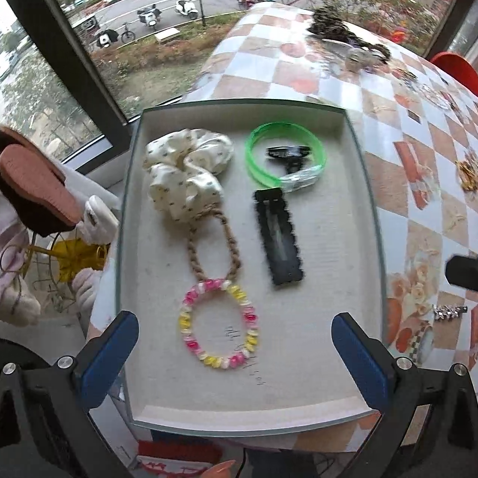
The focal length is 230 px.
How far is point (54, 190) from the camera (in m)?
0.331
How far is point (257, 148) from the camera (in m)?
0.211
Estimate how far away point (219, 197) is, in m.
0.191
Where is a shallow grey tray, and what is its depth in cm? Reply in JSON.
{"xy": [369, 200], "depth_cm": 17.4}
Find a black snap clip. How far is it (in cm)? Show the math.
Location: (278, 240)
Edges: (266, 189), (289, 284)
Apparent span = √((289 - 266)² + (284 - 189)²) = 98 px
Physical span ≈ 8.2 cm
Distance from the camera = focal length × physical span / apparent span = 230 × 8.2 / 98 = 19.2 cm
